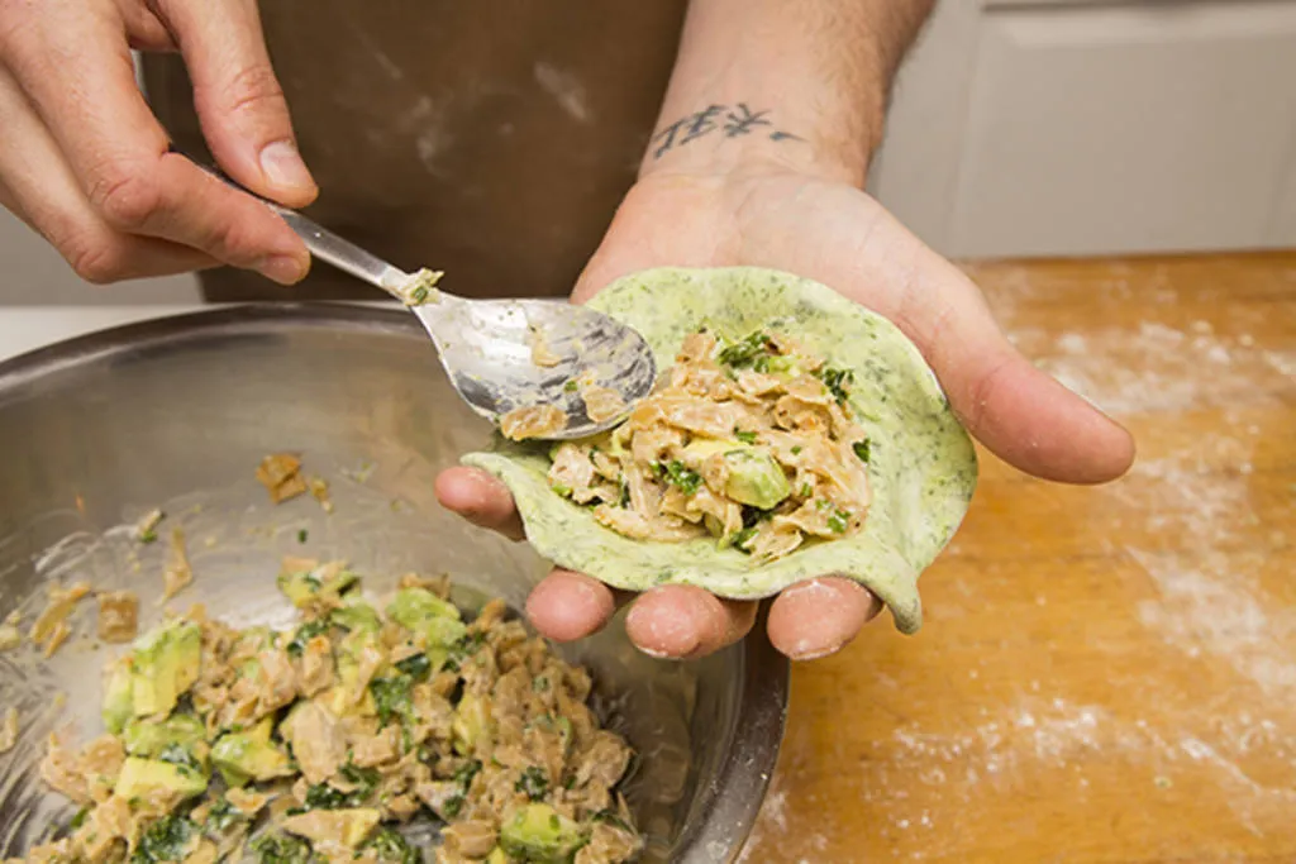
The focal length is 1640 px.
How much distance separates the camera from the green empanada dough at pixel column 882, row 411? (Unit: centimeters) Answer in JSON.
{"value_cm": 45.4}
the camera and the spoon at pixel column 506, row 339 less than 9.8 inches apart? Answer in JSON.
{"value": false}
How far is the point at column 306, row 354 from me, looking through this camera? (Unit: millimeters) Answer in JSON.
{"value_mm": 525}
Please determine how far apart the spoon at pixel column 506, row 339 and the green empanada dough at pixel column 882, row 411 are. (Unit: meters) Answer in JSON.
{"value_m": 0.107}
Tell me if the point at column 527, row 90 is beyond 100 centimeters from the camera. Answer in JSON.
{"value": false}
